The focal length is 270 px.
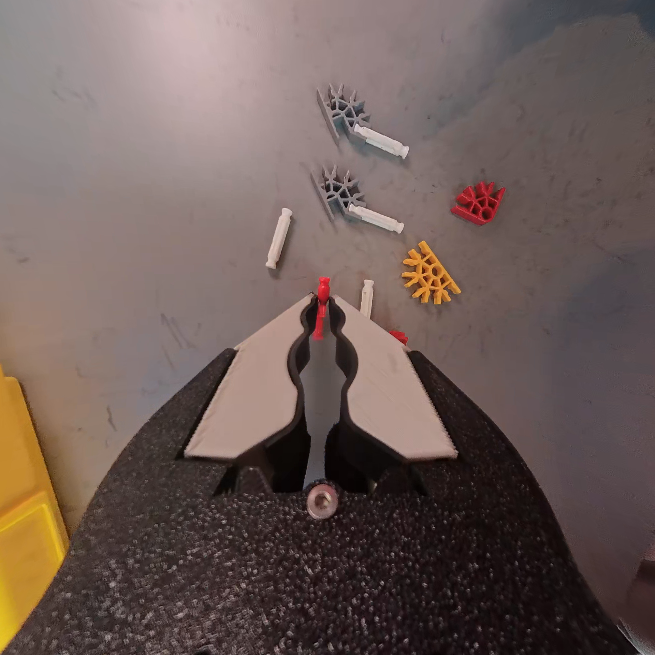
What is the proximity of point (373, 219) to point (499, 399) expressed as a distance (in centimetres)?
13.5

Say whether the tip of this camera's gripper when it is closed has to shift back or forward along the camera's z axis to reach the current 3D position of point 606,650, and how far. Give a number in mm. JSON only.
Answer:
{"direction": "back", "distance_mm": 113}

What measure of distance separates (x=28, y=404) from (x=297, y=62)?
0.236m

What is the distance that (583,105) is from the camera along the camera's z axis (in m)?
0.171

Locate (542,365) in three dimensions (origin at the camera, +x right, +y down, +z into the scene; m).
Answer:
(0.136, 0.024, 0.174)

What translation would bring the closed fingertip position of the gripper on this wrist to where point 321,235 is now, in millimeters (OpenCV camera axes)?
(-4, -39, 6)

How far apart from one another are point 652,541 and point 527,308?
0.597ft

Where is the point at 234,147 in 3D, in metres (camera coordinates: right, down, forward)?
(-0.052, -0.099, 0.152)

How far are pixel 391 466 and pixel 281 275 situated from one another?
0.390ft

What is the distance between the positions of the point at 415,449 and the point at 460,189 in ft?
0.530

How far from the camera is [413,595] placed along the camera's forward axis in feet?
0.135

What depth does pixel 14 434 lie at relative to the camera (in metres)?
0.120

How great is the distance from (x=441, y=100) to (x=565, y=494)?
0.258 meters

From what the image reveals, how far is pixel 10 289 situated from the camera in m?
0.143

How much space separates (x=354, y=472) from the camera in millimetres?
164

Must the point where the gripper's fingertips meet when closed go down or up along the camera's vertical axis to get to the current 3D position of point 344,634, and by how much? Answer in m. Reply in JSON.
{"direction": "down", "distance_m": 0.057}

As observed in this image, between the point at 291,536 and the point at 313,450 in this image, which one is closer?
the point at 291,536

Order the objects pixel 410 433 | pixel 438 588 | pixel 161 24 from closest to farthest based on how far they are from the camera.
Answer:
pixel 438 588 → pixel 410 433 → pixel 161 24

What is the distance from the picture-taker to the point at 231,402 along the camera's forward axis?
0.252ft

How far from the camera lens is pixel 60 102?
14.2cm

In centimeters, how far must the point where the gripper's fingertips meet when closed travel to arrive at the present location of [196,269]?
7.5

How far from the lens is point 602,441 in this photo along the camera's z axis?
0.179 meters

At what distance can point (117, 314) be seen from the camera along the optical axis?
14.9cm

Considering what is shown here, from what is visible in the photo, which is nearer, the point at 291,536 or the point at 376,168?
the point at 291,536

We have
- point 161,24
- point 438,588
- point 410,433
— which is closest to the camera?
point 438,588

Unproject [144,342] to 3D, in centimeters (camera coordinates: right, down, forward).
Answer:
(-10.1, 0.8, 15.1)

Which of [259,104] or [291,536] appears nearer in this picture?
[291,536]
